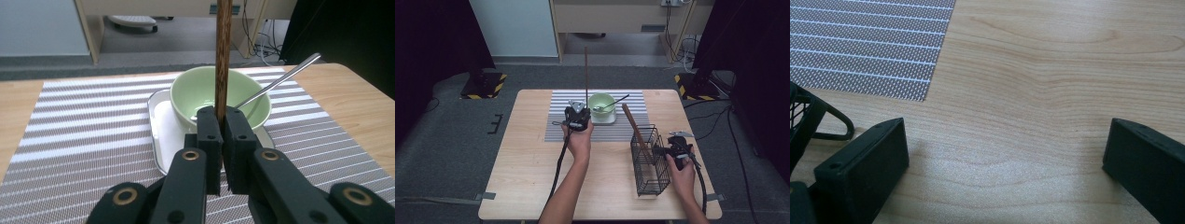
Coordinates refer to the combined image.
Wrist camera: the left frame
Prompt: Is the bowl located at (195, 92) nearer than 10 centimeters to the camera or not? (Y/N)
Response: N.

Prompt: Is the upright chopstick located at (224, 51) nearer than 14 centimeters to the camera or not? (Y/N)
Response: Y.

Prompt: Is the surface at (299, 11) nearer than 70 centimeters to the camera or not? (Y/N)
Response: N.

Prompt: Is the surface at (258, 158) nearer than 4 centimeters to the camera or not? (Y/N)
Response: N.

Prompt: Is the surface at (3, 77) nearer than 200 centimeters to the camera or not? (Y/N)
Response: Y.

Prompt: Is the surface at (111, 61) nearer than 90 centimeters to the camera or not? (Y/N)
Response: N.

